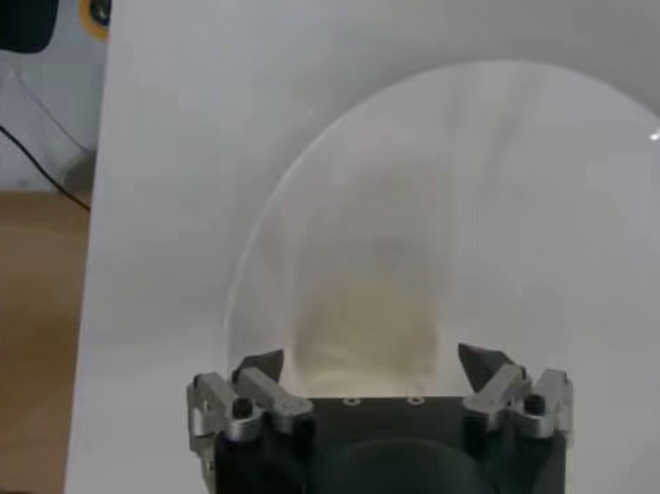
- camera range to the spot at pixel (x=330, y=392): 24.9 centimeters
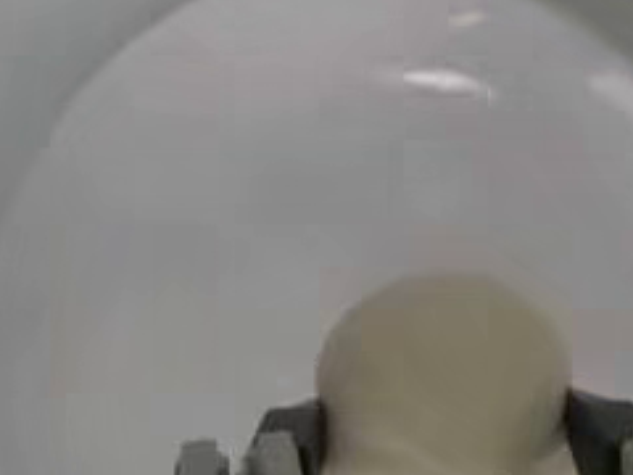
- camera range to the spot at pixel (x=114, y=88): 32.9 centimeters
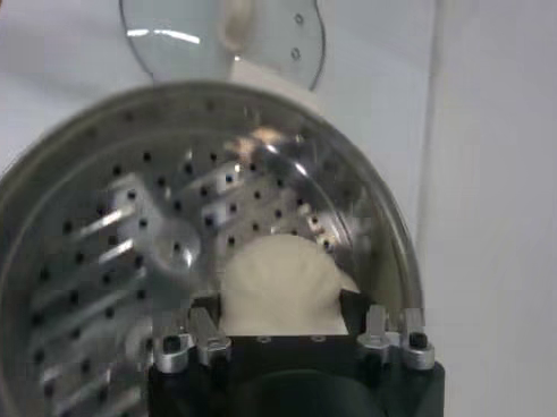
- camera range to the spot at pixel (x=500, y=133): 51.6 centimeters
